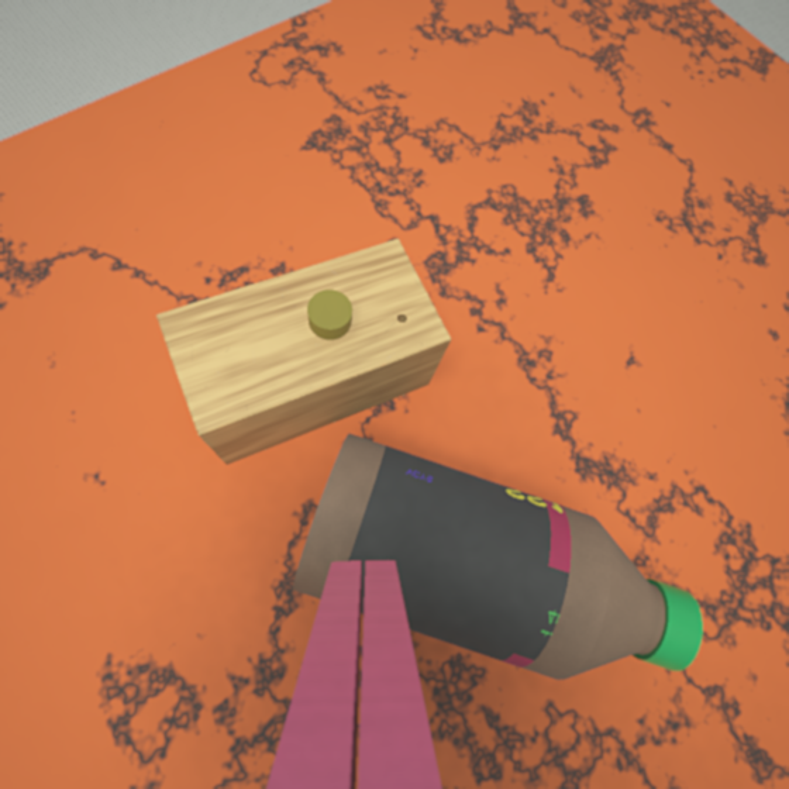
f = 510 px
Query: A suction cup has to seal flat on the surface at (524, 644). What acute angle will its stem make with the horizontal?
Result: 42 deg
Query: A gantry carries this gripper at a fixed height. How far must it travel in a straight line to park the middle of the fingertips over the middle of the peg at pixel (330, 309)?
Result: 9 centimetres
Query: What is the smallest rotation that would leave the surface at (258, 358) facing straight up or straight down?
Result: 0 deg
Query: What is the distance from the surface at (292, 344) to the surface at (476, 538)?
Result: 10 centimetres
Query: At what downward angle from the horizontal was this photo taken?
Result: 69 deg
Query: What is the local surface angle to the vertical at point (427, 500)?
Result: 70 deg
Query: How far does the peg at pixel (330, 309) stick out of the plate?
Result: 1 centimetre
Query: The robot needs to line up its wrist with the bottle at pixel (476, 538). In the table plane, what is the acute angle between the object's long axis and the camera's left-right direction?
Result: 18 deg
